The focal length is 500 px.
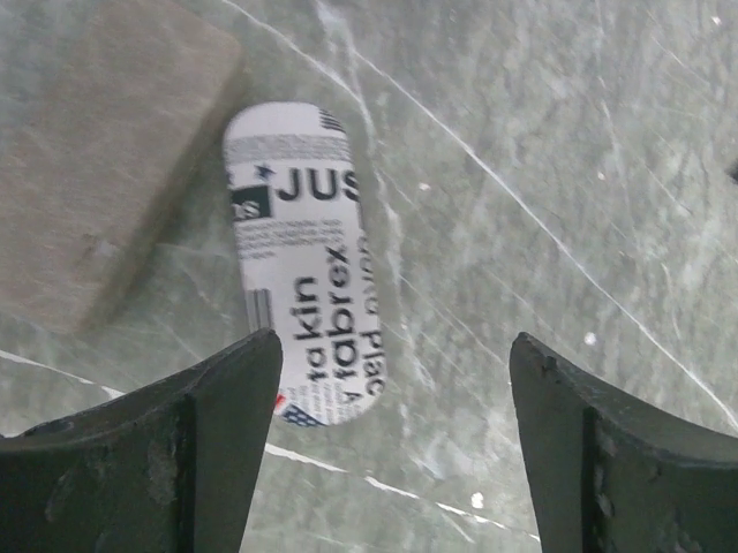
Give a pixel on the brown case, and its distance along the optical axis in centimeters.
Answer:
[76, 173], 23.6 centimeters

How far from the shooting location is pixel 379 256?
0.28 m

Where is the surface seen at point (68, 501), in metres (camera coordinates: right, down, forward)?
(-0.035, 0.027, 0.062)

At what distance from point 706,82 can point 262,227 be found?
288mm

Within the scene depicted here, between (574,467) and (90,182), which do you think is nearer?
(574,467)

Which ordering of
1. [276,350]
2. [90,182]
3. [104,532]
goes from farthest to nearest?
[90,182]
[276,350]
[104,532]

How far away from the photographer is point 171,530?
0.09 meters

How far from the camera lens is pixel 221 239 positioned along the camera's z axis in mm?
272

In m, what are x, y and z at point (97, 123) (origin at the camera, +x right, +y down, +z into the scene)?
(-0.123, -0.070, 0.238)

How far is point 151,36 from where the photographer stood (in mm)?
242

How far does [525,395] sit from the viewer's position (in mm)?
126

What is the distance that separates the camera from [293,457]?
0.27m

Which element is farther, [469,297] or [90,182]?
[469,297]

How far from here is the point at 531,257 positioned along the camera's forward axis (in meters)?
0.28

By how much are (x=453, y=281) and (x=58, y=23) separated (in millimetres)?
249

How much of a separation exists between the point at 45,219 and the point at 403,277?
0.558 feet

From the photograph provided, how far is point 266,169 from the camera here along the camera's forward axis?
9.36 inches

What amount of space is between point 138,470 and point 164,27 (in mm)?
230

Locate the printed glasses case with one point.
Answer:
(300, 265)
